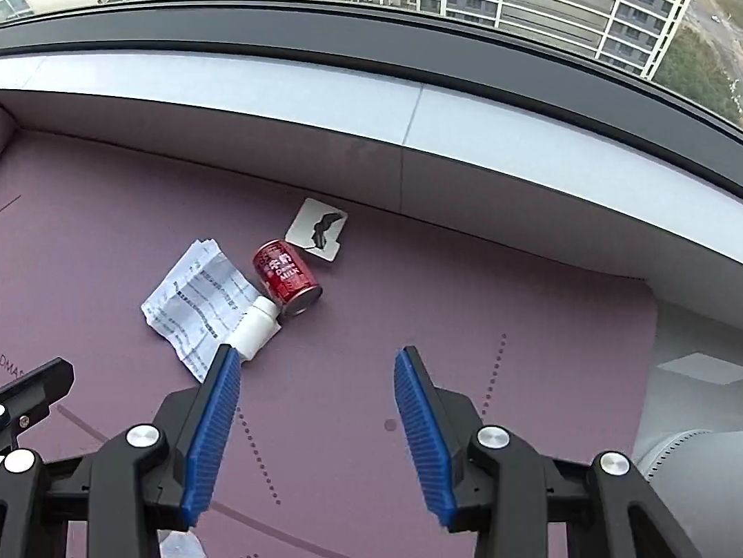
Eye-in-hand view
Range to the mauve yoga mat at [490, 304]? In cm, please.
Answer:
54.8 cm
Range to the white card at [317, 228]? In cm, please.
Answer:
60.5 cm
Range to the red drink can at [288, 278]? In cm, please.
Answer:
53.9 cm
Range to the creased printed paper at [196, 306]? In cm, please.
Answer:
58.3 cm
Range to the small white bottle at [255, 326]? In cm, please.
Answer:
53.7 cm
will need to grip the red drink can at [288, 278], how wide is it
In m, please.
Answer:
0.062 m
